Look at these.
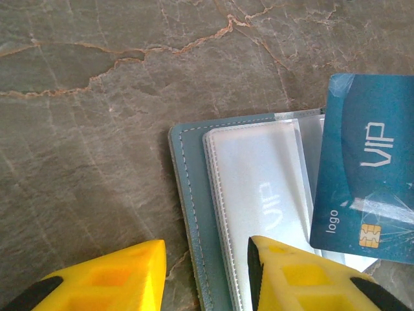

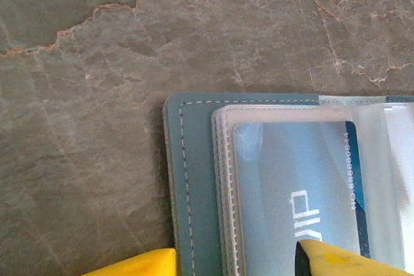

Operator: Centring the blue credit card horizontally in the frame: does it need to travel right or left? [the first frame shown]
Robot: left
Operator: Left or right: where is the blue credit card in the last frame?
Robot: right
